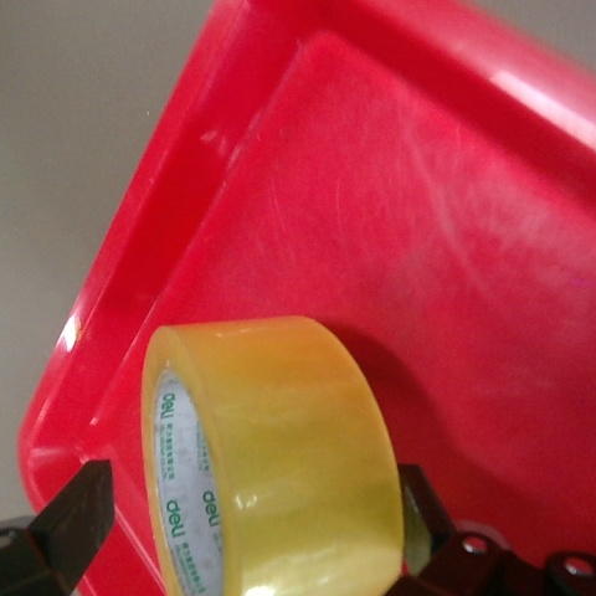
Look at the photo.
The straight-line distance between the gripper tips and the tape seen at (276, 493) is 4.6 cm.
